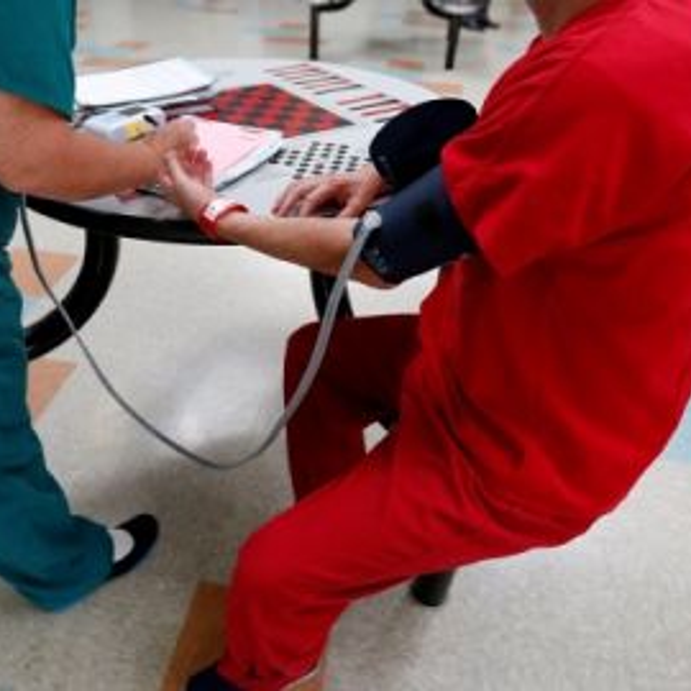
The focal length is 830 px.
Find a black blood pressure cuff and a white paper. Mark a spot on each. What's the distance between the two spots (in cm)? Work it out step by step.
Black blood pressure cuff: at (413, 231), depth: about 103.3 cm
White paper: at (142, 83), depth: about 171.1 cm
Offset across the image: about 61.4 cm
Depth offset = 171.1 - 103.3 = 67.8 cm
Distance = sqrt(offset across the image^2 + depth offset^2) = sqrt(61.4^2 + 67.8^2) = 91.5 cm
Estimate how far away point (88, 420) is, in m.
2.118
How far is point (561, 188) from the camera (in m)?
0.926
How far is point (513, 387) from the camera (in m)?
1.147
